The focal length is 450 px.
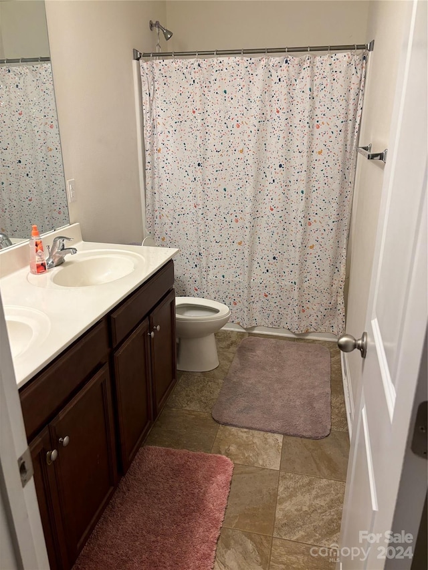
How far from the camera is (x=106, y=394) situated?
1625mm

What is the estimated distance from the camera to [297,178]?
9.48 feet

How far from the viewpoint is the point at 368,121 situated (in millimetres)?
2428

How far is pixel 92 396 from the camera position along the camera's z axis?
152 cm

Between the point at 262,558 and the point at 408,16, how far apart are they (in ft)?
5.48

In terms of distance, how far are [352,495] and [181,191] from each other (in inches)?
91.3

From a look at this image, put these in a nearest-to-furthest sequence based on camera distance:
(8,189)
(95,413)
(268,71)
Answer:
(95,413) < (8,189) < (268,71)

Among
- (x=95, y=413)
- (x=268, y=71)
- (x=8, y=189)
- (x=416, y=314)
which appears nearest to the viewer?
(x=416, y=314)

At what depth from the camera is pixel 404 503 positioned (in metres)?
0.66

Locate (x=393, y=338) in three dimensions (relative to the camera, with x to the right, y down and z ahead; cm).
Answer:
(32, 10, 82)

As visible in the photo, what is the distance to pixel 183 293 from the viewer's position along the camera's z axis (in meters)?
3.35

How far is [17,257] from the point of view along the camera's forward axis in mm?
1889

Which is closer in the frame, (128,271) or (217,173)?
(128,271)

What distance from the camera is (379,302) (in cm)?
101

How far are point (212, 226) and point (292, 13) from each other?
150 centimetres

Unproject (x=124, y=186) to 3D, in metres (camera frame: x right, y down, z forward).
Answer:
(-0.56, -0.61, 2.83)

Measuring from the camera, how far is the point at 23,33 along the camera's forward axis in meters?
1.84

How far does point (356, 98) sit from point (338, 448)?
6.46 ft

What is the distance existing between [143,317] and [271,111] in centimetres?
164

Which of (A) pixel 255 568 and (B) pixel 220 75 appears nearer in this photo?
(A) pixel 255 568

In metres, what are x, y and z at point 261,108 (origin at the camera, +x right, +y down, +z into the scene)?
(0.30, -1.09, 2.80)

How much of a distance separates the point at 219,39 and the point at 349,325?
2.15m

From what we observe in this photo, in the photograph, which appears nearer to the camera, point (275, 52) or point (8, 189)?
point (8, 189)
